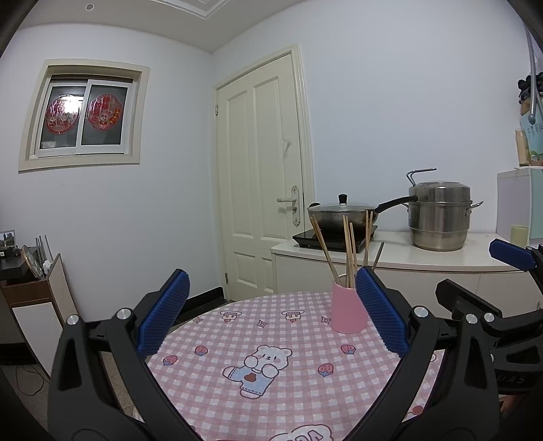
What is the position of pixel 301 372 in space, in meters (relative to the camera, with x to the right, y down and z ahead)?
(0.047, 0.265, 0.263)

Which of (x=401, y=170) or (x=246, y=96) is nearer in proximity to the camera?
(x=401, y=170)

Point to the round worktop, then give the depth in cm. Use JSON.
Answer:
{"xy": [288, 383], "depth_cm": 23.9}

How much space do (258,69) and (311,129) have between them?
741 mm

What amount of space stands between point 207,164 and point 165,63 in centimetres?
106.1

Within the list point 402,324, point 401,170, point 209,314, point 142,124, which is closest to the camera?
point 402,324

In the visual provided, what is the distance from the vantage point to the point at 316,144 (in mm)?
1188

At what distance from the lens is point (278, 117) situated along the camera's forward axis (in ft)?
4.361

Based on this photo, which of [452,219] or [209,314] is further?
[452,219]

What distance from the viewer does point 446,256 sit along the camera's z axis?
496mm

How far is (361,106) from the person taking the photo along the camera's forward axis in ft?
3.239

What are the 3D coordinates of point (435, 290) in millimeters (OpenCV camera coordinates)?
(482, 241, 451)

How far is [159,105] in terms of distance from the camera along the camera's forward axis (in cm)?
138.4

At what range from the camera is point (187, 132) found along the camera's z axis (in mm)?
1614

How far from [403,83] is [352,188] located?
0.676m

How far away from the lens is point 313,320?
0.418m

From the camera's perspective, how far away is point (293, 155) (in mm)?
1287

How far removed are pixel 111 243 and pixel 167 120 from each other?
1.058 meters
